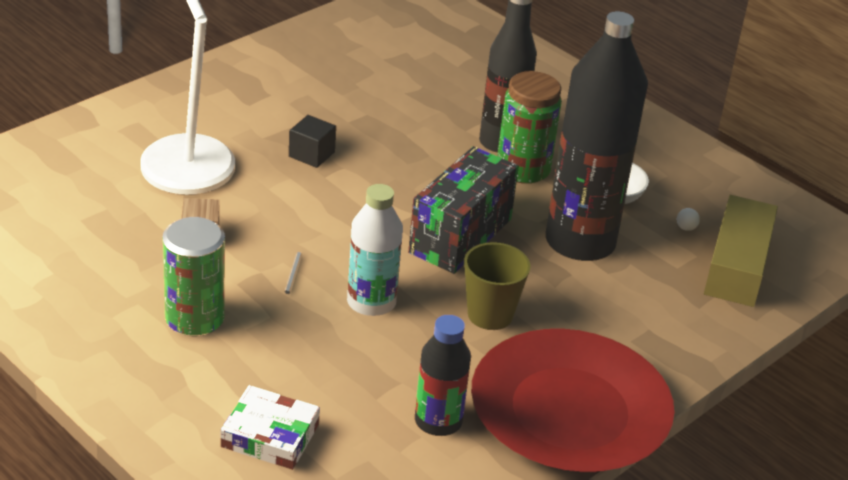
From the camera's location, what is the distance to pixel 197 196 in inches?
77.25

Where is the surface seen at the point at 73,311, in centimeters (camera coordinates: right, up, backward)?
(-39.1, -8.0, -177.9)

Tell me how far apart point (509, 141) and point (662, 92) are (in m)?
1.661

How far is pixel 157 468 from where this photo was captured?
1605 mm

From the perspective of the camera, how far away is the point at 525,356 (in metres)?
1.763

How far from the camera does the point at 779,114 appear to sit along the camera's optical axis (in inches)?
131.71

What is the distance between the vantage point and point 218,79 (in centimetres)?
217.0

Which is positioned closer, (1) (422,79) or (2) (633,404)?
(2) (633,404)

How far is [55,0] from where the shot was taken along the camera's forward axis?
3.696m

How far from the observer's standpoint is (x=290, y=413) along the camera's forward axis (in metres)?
1.644

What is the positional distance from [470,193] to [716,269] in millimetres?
301

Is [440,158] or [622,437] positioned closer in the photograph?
[622,437]

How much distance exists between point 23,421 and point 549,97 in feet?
3.819

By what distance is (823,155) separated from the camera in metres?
3.303

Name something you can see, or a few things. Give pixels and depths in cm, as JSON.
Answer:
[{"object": "box", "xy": [270, 427], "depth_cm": 162.6}, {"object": "bottle", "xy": [443, 378], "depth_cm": 162.1}]

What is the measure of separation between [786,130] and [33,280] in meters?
1.970

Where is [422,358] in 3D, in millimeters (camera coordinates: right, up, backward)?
(-2, -121, -1628)

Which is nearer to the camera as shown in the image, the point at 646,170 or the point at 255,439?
the point at 255,439
